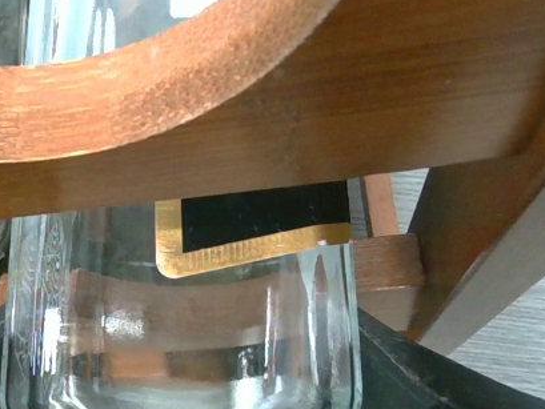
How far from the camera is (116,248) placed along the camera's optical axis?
96mm

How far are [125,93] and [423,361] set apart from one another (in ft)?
0.214

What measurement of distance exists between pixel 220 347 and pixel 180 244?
1.8 centimetres

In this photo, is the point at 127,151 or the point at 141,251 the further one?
the point at 141,251

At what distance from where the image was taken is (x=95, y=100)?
0.077 metres

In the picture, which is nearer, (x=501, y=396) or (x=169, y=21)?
(x=501, y=396)

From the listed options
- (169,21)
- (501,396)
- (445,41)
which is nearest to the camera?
(445,41)

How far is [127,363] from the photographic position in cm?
9.2

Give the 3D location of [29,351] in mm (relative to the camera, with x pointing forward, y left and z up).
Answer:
(93, 42, -25)

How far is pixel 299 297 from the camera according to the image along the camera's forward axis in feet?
0.324

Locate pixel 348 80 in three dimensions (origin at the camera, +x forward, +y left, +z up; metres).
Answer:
(0.069, -0.008, 0.014)

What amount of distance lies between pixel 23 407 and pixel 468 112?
0.269 feet

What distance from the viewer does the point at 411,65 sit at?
0.221 ft

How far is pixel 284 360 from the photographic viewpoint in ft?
0.316

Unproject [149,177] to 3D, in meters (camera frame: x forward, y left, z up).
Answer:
(0.081, 0.018, 0.004)

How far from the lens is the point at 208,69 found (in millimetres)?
71

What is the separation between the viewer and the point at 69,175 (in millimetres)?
78

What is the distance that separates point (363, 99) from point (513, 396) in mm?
48

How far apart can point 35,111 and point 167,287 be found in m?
0.036

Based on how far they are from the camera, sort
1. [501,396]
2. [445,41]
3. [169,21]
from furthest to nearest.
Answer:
[169,21]
[501,396]
[445,41]

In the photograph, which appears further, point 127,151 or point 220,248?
point 220,248

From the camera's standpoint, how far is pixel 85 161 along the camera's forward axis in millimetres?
76

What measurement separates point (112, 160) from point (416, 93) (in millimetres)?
39
